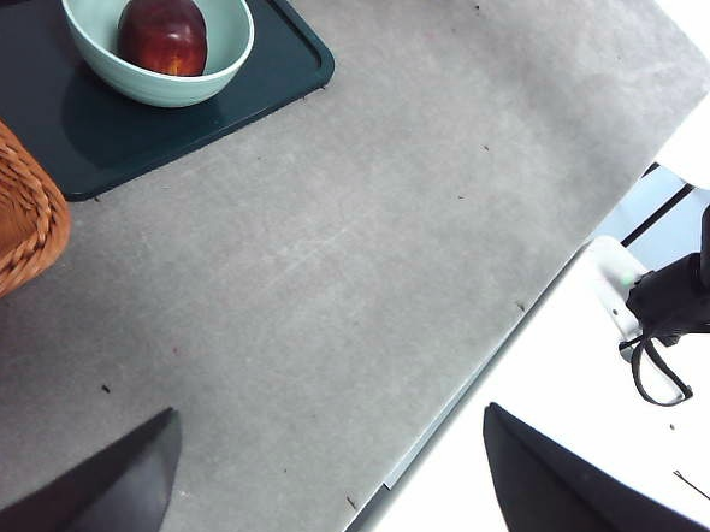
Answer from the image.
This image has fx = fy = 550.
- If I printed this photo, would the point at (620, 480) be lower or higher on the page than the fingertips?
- In the photo, the point at (620, 480) appears lower than the fingertips.
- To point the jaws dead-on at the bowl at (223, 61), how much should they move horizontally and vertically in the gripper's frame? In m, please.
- It's 0.080 meters left and 0.086 meters up in the gripper's frame.
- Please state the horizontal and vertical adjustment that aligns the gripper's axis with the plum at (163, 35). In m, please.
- To center the plum at (163, 35) on the tool axis, the gripper moves 0.110 meters left and 0.100 meters up.
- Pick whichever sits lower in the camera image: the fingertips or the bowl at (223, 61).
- In the camera image, the fingertips appear lower than the bowl at (223, 61).
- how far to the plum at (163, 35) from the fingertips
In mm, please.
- Looks like 319 millimeters.
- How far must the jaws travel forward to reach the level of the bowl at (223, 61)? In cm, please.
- Approx. 32.0 centimeters.
